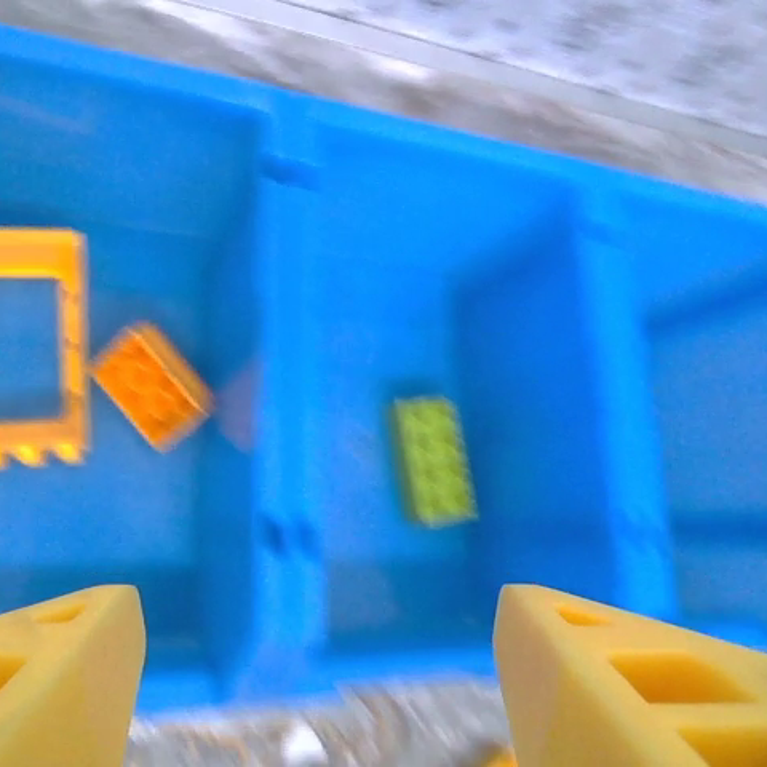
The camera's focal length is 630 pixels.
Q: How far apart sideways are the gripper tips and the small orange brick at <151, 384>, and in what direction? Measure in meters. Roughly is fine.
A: 0.08 meters left.
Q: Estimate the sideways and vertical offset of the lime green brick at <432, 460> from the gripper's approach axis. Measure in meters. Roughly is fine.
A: 0.06 meters right; 0.11 meters down.
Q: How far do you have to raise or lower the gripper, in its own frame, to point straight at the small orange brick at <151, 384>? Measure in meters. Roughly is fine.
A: 0.05 meters down.
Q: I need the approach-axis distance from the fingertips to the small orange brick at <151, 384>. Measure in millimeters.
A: 189 millimeters.
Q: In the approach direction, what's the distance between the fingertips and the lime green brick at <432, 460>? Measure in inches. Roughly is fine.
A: 9 inches.
